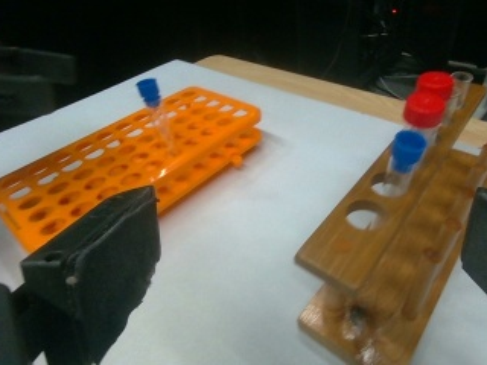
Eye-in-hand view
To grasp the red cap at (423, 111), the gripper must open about 20 mm.
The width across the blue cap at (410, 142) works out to 14 mm.
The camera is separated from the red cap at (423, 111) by 176 mm.
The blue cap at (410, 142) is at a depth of 170 mm.
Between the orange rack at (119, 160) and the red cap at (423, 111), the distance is 259 mm.
